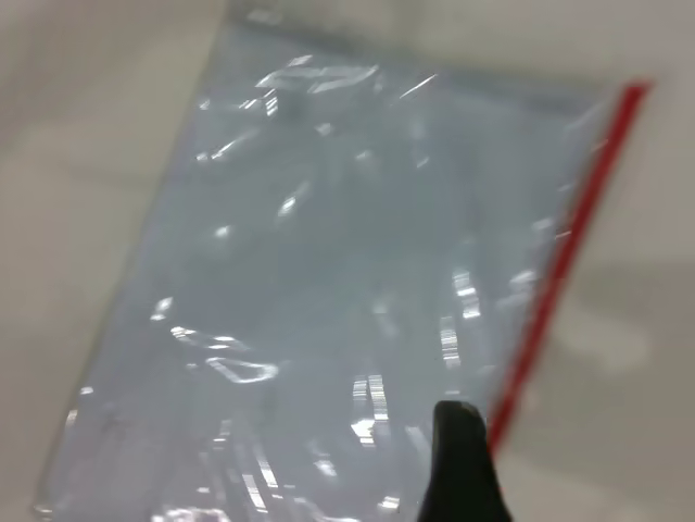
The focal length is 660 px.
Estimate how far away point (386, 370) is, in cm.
34.0
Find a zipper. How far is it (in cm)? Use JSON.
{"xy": [564, 249], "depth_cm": 31.7}
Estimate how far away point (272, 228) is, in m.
0.36
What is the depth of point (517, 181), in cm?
32.4
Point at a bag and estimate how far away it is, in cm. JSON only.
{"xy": [349, 283], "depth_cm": 34.8}
